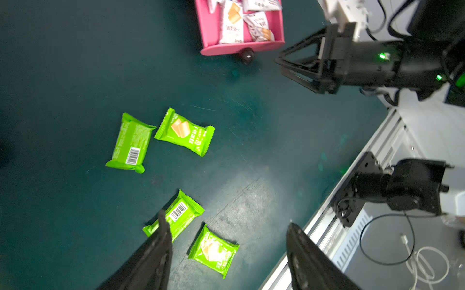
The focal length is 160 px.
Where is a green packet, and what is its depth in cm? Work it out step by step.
Location: (178, 131)
Edge pixels: (161, 122), (209, 143)
Span in the image = √((209 − 161)² + (143 − 122)²) = 52 px
Real span ≈ 8.7 cm
Distance from the camera = focal length × real span / span in the image = 160 × 8.7 / 52 = 26.8 cm
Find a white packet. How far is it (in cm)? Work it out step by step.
Location: (255, 19)
Edge pixels: (249, 31), (268, 24)
Span in the image = √((268 − 249)² + (31 − 24)²) = 20 px
Real span ≈ 4.0 cm
Distance from the camera = focal length × real span / span in the image = 160 × 4.0 / 20 = 32.0 cm
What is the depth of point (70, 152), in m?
0.236
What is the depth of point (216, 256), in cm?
26.4
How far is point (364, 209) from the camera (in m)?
0.404
